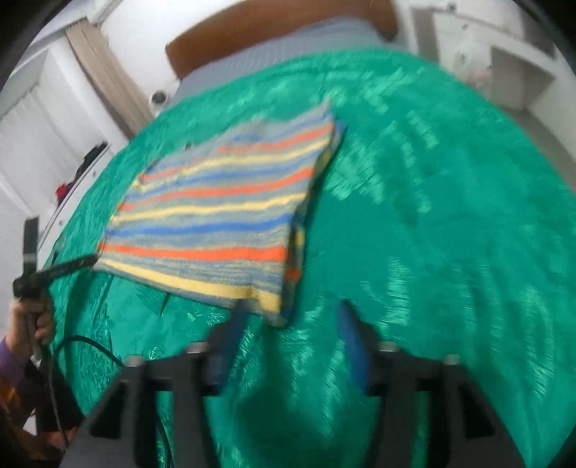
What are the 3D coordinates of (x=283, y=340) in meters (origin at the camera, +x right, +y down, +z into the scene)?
(-0.004, 0.058, 0.129)

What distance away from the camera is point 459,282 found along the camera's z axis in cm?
11.1

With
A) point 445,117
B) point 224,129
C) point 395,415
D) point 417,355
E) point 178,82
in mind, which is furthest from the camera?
point 178,82

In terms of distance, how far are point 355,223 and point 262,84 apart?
2.015 ft

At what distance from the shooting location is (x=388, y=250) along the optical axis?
142 mm

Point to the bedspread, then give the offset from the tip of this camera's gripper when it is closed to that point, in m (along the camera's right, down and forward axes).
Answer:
[432, 234], offset (0.100, -0.046, 0.006)

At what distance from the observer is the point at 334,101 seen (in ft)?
0.960

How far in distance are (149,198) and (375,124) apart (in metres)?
0.343

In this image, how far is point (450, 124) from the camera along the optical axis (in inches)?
7.12

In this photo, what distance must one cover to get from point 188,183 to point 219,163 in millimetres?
51

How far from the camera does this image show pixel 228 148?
286 millimetres

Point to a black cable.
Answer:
(96, 344)

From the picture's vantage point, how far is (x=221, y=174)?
25.4 cm

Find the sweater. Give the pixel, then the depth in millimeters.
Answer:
[219,223], 200 millimeters

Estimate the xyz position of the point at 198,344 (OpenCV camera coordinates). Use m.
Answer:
(-0.038, 0.039, 0.078)

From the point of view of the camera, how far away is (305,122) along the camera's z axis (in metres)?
0.254

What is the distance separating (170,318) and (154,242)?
0.105 meters

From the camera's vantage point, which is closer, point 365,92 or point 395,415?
point 395,415

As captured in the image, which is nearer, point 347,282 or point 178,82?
point 347,282

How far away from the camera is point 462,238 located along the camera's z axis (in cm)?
12.3
